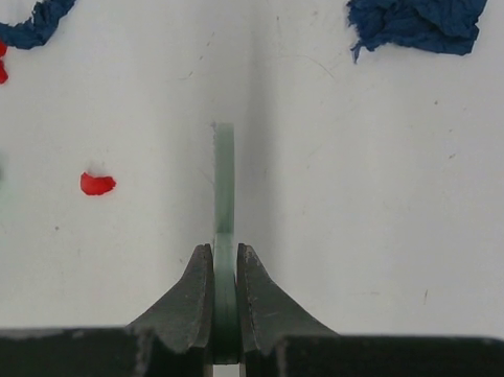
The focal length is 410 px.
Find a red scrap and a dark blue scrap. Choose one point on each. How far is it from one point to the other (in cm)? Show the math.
Red scrap: pixel (94, 186), depth: about 41.4 cm
Dark blue scrap: pixel (419, 17), depth: about 34.9 cm
Gap in the image plane: about 33.3 cm
Depth gap = 41.4 - 34.9 = 6.5 cm
Straight-line distance = sqrt(gap in the image plane^2 + depth gap^2) = sqrt(33.3^2 + 6.5^2) = 33.9 cm
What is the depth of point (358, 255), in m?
0.358
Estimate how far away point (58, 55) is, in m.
0.446
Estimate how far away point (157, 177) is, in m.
0.408
